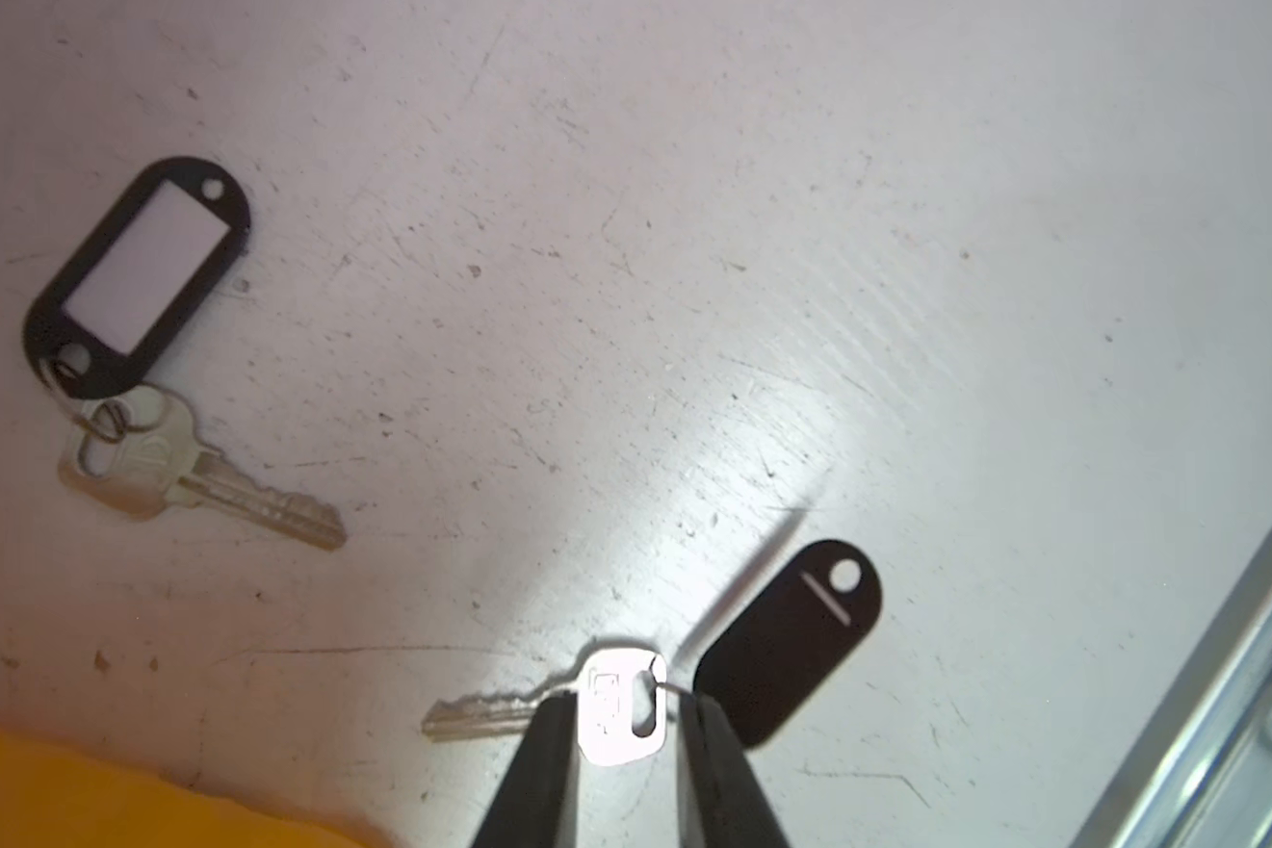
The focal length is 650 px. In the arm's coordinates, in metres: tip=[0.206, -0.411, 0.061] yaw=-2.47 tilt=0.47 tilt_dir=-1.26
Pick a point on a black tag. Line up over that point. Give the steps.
Black tag: at (791, 639)
Spot straight below the gripper: (584, 608)
Error right in the image ≈ 0.049 m
Error up in the image ≈ -0.011 m
Image right, in the arm's axes = (cos(yaw), sin(yaw)) = (cos(-2.47), sin(-2.47)) = (-0.783, -0.622)
Image up, in the arm's axes = (-sin(yaw), cos(yaw)) = (0.622, -0.783)
Move = error right × image right + error up × image up = 0.049 × (-0.783, -0.622) + (-0.011) × (0.622, -0.783) = (-0.045, -0.022) m
New position = tip + move = (0.206, -0.411) + (-0.045, -0.022) = (0.161, -0.433) m
Distance to move = √((-0.045)² + (-0.022)²) = 0.050 m
Lined up before moving (within 0.02 m)? 0.050 ≥ 0.02, so no
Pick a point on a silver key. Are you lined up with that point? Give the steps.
Silver key: at (621, 705)
Spot straight below the gripper: (584, 608)
Error right in the image ≈ 0.009 m
Error up in the image ≈ -0.021 m
Image right, in the arm's axes = (cos(yaw), sin(yaw)) = (cos(-2.47), sin(-2.47)) = (-0.783, -0.622)
Image up, in the arm's axes = (-sin(yaw), cos(yaw)) = (0.622, -0.783)
Move = error right × image right + error up × image up = 0.009 × (-0.783, -0.622) + (-0.021) × (0.622, -0.783) = (-0.020, 0.011) m
New position = tip + move = (0.206, -0.411) + (-0.020, 0.011) = (0.186, -0.400) m
Distance to move = √((-0.020)² + 0.011²) = 0.023 m
Lined up (within 0.02 m)? 0.023 ≥ 0.02, so no
